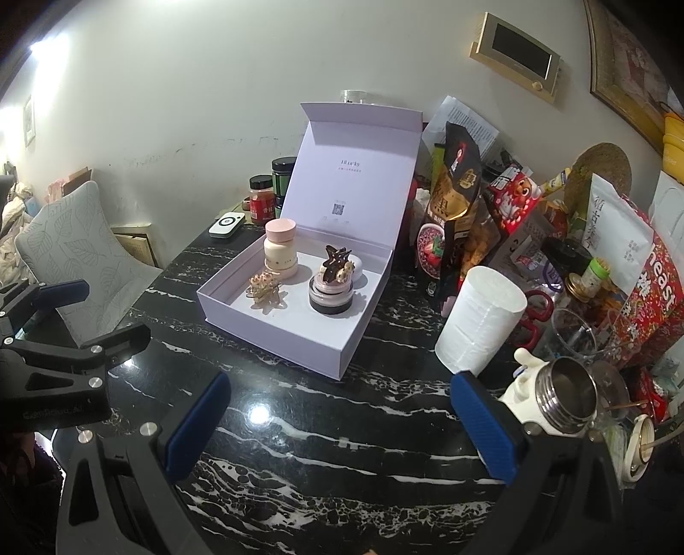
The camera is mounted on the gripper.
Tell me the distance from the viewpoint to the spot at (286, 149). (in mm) Looks like 593 mm.
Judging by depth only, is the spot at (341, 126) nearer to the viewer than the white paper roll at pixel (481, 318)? no
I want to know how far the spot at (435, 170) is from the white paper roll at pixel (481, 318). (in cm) I get 36.3 cm.
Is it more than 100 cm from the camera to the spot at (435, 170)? no
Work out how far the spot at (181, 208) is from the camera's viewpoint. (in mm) Maybe 756 mm.
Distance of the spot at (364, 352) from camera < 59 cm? yes
